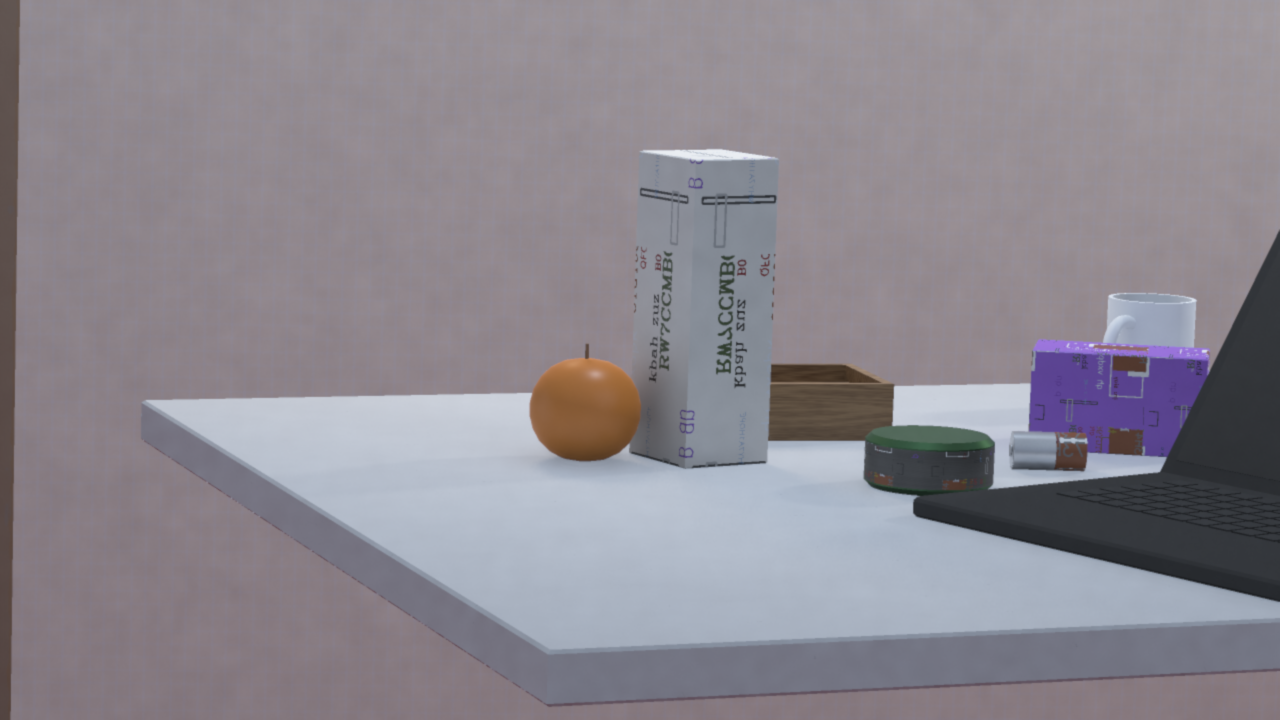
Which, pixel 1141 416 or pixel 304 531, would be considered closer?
pixel 304 531

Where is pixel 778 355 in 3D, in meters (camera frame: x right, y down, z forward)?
(0.183, -0.006, 5.186)

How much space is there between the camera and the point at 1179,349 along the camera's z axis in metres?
2.765

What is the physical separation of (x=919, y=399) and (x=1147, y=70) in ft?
7.527

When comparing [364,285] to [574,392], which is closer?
[574,392]

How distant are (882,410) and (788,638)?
0.711 m

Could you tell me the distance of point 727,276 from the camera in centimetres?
260.5

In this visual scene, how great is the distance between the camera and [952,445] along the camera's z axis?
2.526 metres

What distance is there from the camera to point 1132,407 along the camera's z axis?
2.728 metres

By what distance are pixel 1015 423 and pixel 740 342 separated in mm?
330

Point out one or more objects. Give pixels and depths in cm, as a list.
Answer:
- box [704, 306]: 259.8 cm

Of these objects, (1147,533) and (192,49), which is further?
(192,49)

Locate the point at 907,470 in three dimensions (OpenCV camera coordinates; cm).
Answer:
(17.3, 7.1, 252.7)

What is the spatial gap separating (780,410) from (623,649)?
73.2 cm

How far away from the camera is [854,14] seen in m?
5.135

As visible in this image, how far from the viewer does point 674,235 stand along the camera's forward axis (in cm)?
260.5

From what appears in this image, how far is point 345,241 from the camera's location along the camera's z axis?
201.10 inches

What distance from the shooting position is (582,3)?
5097mm
